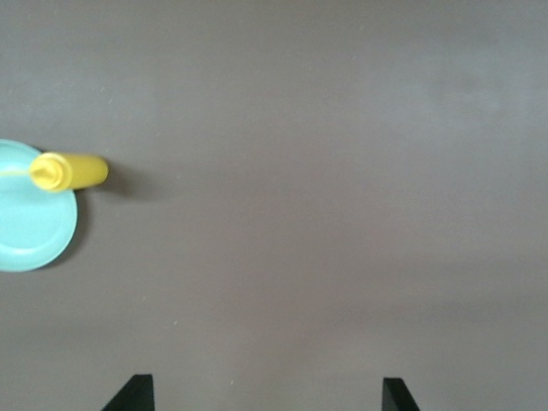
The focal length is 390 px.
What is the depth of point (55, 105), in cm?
58.6
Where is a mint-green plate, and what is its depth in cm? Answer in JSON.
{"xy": [24, 224], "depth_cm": 61.0}
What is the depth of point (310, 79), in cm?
61.6
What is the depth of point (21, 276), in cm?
63.4
